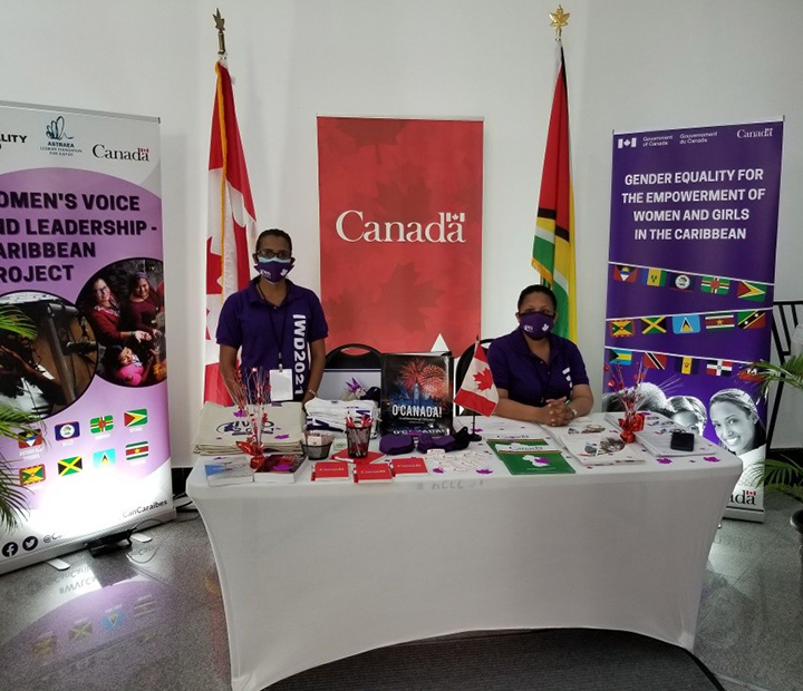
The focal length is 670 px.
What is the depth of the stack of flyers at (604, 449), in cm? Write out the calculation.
Edges: (568, 450), (642, 449)
Real size ≈ 25.1 cm
Apparent size = √((642 − 568)² + (450 − 449)²) = 74 px
Distance = focal length × real size / apparent size = 670 × 25.1 / 74 = 227.3 cm
